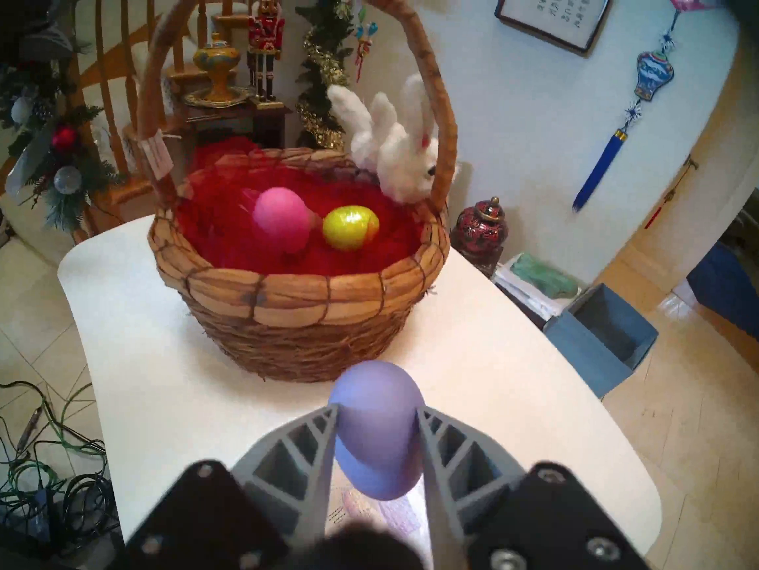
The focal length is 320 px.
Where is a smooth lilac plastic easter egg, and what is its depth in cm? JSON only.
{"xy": [378, 398], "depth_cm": 11.3}
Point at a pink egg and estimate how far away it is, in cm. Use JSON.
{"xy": [281, 214], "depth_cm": 21.1}
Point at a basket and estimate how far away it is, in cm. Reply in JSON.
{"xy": [296, 328], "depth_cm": 20.1}
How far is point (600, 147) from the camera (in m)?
1.022
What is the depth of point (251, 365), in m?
0.263
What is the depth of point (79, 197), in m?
0.752
